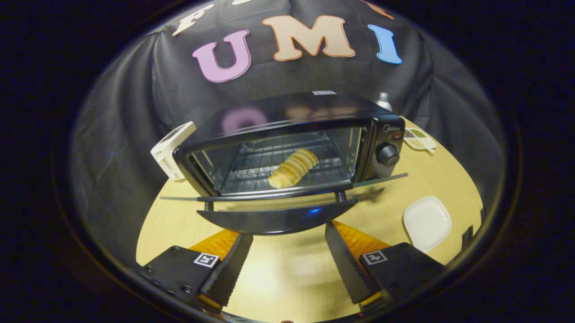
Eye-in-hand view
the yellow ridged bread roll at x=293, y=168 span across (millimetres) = 41
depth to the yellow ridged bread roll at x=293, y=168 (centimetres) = 22.5
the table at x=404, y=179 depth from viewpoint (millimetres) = 289
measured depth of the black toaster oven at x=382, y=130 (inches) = 5.8
